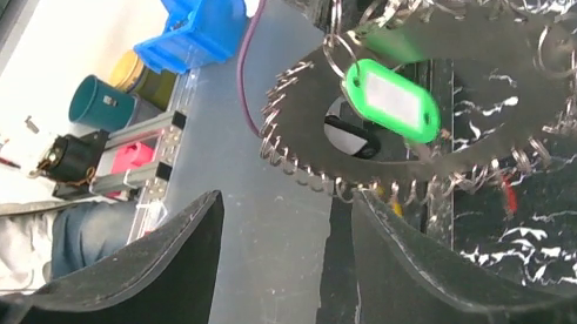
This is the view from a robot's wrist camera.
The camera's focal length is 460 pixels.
Is the target, the green-headed plastic key at (387, 99), left or right of where the fingers are? Answer in a sentence.
=> Relative to the gripper, the green-headed plastic key at (387, 99) is on the right.
How far in front of the tool tip does the green-headed plastic key at (387, 99) sit along the approach axis, ignoring sideways offset in inches? Answer in a sentence.
=> The approach-axis offset between the TCP and the green-headed plastic key at (387, 99) is 0.8in.
